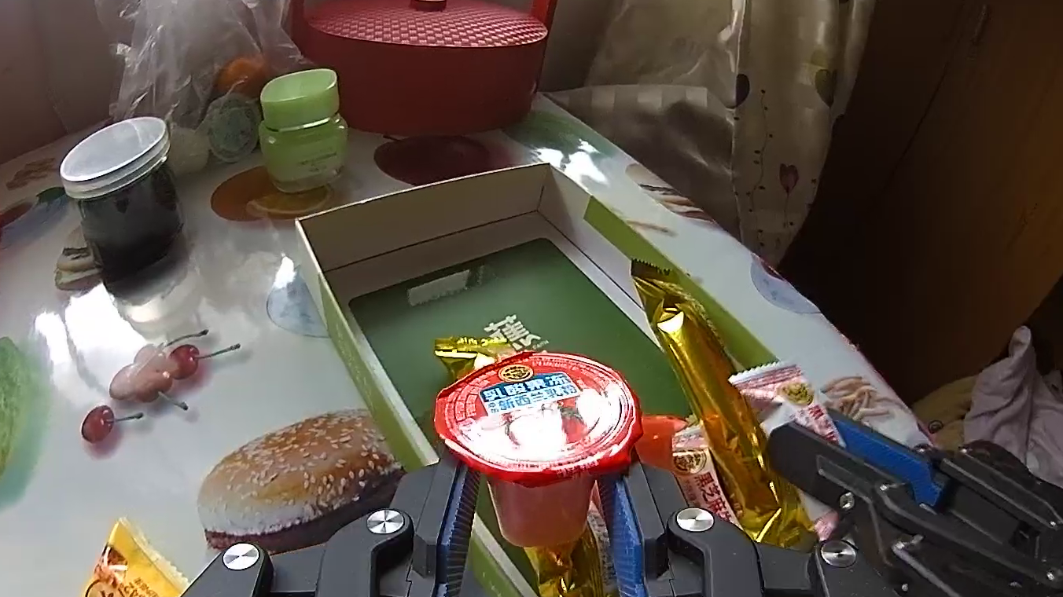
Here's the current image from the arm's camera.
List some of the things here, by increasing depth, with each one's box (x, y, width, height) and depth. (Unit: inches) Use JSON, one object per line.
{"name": "gold wrapped snack", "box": [632, 261, 179, 286], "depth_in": 5.8}
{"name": "gold wrapped snack", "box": [434, 336, 82, 46], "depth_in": 7.6}
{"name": "green cosmetic jar", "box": [259, 69, 89, 124], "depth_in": 9.6}
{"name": "orange fruit", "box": [214, 56, 58, 43], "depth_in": 10.5}

